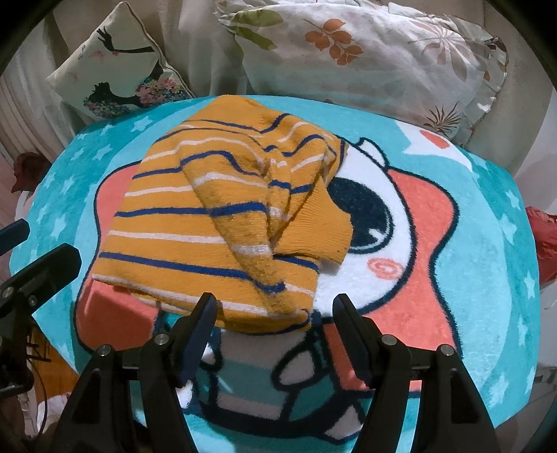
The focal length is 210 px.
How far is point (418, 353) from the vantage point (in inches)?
2.57

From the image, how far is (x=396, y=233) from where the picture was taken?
0.200 metres

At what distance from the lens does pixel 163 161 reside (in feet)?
0.571

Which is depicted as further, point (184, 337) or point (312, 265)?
point (312, 265)

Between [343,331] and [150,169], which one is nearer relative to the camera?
[343,331]

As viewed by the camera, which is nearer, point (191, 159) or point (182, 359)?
point (182, 359)

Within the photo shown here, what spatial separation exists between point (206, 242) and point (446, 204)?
0.931 ft

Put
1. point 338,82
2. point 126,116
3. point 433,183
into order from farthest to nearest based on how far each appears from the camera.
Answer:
point 126,116, point 338,82, point 433,183

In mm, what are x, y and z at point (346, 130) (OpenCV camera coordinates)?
(106, -160, 277)

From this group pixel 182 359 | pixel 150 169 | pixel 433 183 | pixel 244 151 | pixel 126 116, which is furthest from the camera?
pixel 126 116

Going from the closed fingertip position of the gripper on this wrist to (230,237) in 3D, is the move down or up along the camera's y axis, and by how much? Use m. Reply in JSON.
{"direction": "up", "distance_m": 0.037}

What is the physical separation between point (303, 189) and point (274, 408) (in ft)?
0.598

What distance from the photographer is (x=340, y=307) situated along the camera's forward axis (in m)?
0.103

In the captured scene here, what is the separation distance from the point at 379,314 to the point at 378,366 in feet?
0.395

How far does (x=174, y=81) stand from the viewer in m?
0.337

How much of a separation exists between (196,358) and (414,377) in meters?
0.092

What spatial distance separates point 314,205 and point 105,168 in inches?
14.56

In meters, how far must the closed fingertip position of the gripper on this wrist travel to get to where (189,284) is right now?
0.060

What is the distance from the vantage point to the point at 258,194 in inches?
4.54

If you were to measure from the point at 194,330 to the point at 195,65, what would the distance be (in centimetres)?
49.8

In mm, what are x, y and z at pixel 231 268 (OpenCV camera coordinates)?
(-28, 19, 135)

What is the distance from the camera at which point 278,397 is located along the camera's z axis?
140mm

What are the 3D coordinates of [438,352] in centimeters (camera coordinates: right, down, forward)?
(6.8, 4.7, 6.0)

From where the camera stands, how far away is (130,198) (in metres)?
0.169

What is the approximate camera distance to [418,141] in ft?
0.874

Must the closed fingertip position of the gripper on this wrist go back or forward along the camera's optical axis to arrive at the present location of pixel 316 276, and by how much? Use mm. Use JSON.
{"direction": "forward", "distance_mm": 26}

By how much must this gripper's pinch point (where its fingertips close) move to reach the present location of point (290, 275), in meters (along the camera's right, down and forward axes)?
(0.009, -0.011, 0.018)
